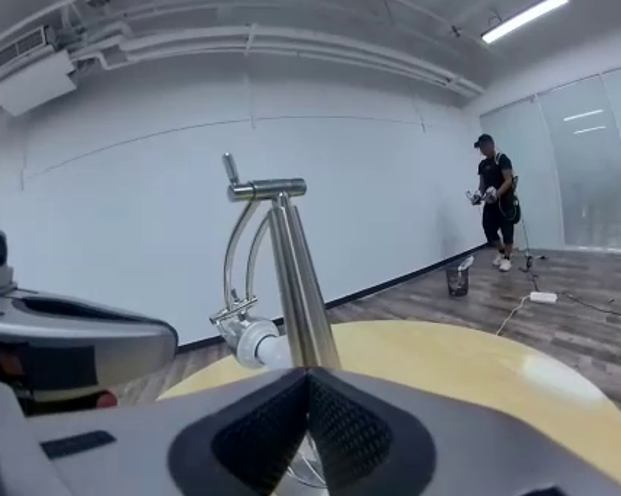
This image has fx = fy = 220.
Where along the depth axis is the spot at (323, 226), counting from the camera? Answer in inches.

95.1 inches.

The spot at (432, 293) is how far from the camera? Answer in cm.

221.1 centimetres.

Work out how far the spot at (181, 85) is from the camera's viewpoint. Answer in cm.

187.8 centimetres.

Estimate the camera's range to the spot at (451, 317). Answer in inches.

63.7 inches.

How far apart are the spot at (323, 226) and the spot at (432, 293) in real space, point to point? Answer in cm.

142.1 centimetres.

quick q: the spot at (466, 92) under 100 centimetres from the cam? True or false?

False.

